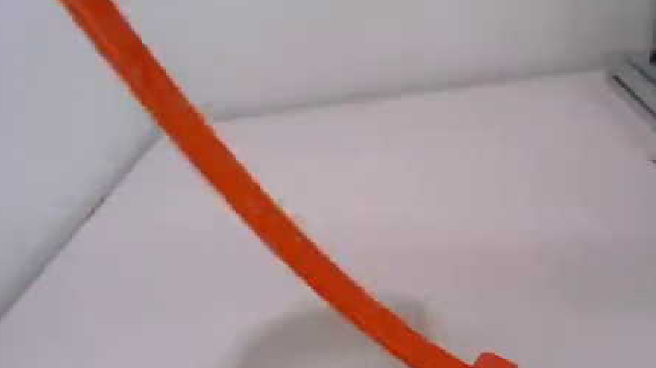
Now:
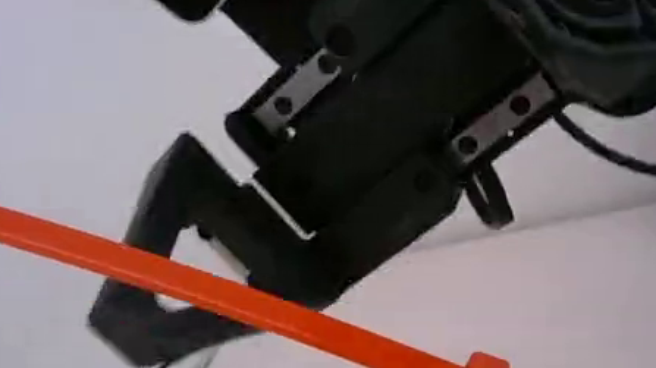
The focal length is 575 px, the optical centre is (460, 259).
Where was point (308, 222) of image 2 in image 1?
moved
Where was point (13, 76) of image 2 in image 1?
out of view
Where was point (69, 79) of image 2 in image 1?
out of view
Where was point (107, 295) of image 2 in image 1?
moved
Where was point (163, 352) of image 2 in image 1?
moved
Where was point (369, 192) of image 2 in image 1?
moved
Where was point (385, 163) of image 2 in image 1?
moved
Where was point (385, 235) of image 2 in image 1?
moved
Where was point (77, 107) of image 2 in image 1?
out of view
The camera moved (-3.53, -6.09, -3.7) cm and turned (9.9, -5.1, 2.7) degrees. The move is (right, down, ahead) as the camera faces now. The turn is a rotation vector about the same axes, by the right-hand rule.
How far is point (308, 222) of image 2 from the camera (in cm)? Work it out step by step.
Match in image 1: it moved, so can't triangulate
Estimated depth ≈ 18.5 cm
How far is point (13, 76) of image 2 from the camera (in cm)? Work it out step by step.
Match in image 1: out of view, so can't triangulate
Estimated depth ≈ 55.1 cm
